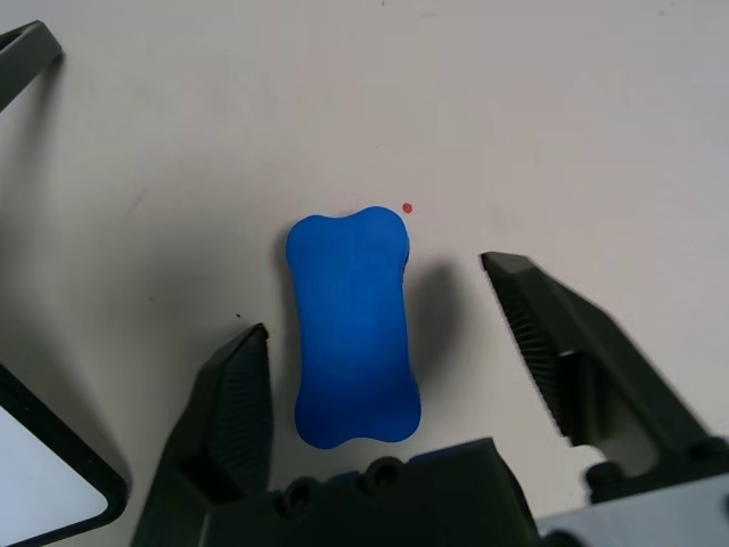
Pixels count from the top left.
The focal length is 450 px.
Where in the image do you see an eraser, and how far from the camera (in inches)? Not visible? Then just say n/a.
[352, 326], 5.8 in
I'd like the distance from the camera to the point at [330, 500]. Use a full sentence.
The distance from the camera to the point at [330, 500] is 2.6 in.
